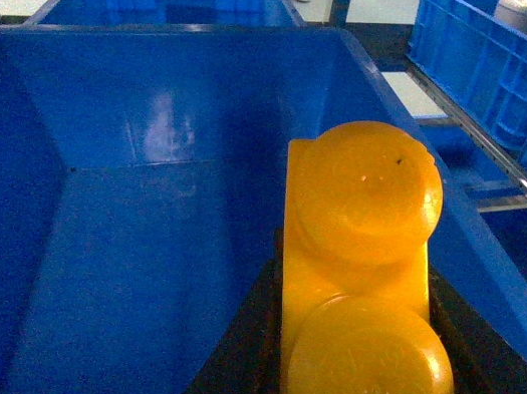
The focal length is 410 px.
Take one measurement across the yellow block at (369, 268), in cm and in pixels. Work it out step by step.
True span ~ 2.8 cm
Edge pixels: (283, 268), (427, 268)
Span in the image = 427 - 283 = 144 px
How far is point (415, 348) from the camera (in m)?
0.064
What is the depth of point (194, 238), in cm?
43.1
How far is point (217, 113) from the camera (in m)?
0.476
